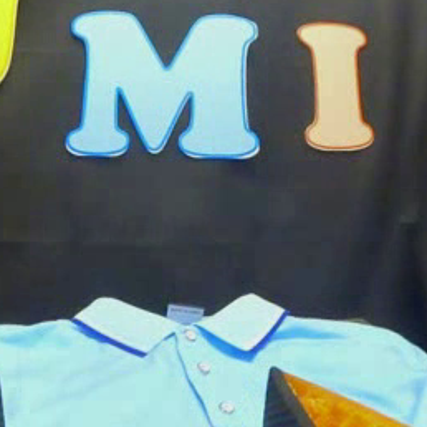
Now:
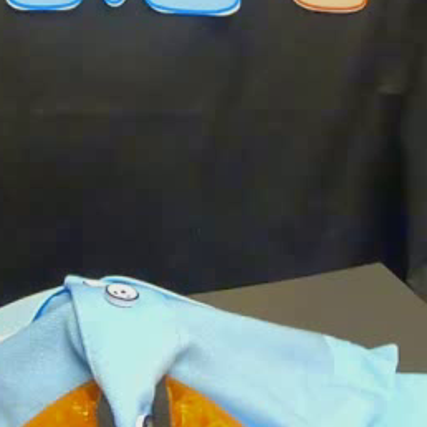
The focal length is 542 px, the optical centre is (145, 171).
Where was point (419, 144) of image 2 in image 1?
out of view
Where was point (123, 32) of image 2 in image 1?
[162, 174]
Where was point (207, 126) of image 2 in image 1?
[239, 254]
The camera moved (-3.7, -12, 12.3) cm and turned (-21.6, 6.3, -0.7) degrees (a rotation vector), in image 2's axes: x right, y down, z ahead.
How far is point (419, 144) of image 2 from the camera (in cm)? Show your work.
Same point in image 1: out of view, so can't triangulate
Depth ≈ 98.1 cm
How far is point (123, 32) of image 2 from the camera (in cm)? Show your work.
Same point in image 1: (162, 174)
Lens distortion: too large to triangulate
Depth ≈ 79.2 cm
